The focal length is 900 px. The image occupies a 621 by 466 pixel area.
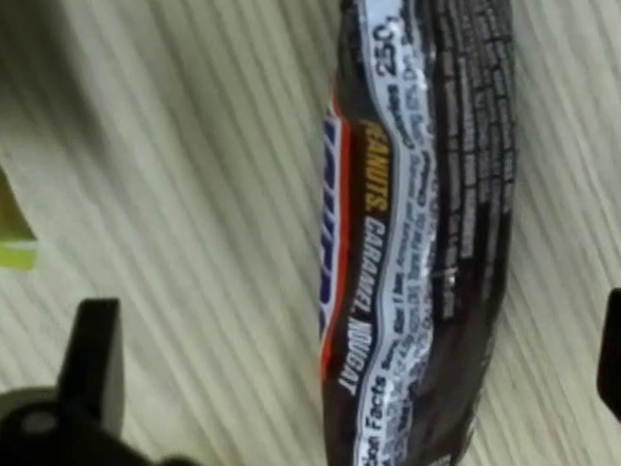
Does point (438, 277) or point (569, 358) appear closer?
point (438, 277)

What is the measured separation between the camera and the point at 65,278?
0.672 feet

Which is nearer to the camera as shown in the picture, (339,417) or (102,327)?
(102,327)

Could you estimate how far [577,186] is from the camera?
7.87 inches

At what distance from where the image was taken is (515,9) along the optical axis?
0.606 ft

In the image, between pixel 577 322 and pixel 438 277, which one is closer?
pixel 438 277

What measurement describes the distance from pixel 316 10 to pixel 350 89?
0.03 m

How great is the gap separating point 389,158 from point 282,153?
37 millimetres

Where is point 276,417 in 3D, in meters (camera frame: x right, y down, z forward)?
(-0.009, 0.046, 0.222)

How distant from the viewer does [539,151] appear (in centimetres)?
19.6

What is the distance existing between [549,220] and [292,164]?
0.06 metres

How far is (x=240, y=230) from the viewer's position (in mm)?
202

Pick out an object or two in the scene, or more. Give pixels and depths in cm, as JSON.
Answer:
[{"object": "brown candy bar", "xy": [419, 228], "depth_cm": 16.6}]

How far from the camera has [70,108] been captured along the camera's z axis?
189 mm

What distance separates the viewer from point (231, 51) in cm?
18.6

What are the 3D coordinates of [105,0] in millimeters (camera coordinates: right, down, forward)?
(-42, -48, 180)

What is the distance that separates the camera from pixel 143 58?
0.18 m
